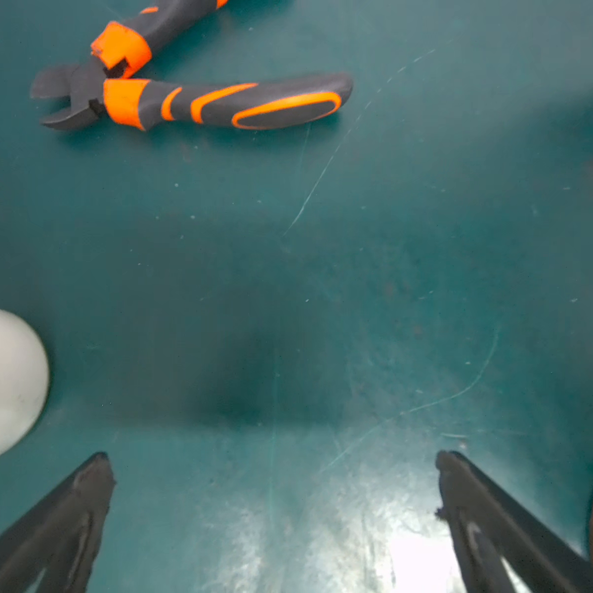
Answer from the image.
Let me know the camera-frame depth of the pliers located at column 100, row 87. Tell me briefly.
15.9cm, roughly.
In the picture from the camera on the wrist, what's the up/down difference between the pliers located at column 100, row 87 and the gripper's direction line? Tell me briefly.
A correction of 9.7cm up.
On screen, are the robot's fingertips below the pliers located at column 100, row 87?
Yes.
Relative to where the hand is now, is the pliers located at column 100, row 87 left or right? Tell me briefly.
Should be left.
